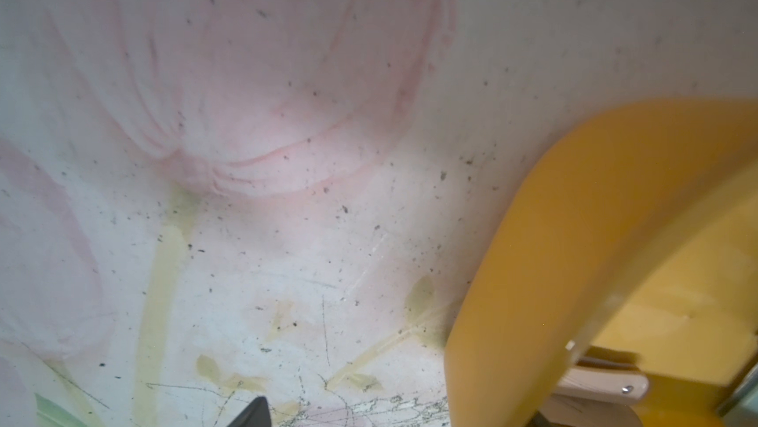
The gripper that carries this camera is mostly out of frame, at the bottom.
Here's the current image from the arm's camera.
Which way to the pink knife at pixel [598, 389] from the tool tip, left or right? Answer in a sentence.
To grasp the pink knife at pixel [598, 389], the jaws have to slide right.

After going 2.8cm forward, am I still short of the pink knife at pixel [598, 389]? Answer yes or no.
Yes.

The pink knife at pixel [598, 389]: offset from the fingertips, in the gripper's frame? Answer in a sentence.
The TCP reaches the pink knife at pixel [598, 389] after a tool-frame translation of 10.4cm to the right, 3.9cm down and 4.0cm forward.

